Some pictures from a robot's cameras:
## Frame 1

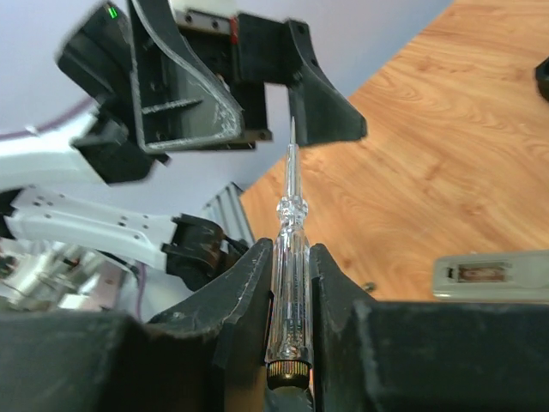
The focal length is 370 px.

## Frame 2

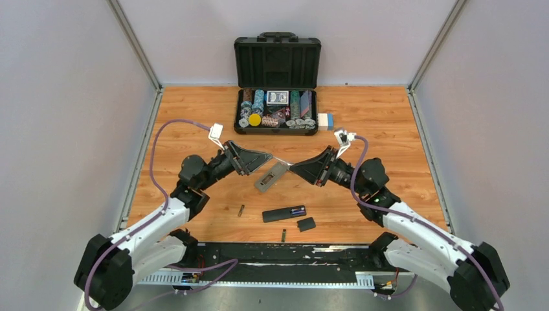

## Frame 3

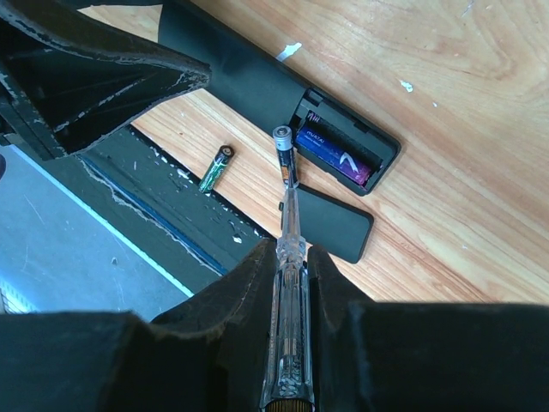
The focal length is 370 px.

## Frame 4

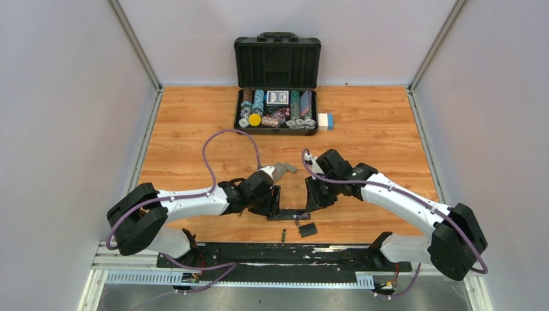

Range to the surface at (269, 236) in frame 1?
0.639 m
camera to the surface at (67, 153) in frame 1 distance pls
0.374 m
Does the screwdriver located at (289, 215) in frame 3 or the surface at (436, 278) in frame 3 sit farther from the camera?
the surface at (436, 278) in frame 3
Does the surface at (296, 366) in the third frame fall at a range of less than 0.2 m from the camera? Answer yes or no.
yes
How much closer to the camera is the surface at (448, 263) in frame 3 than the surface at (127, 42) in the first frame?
0.091 m
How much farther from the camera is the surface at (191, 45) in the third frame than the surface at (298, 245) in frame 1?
0.070 m
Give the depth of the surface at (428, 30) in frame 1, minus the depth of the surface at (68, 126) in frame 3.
0.525 m
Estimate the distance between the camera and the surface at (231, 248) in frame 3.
0.295 m
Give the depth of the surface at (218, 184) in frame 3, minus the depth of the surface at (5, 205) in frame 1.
-0.195 m
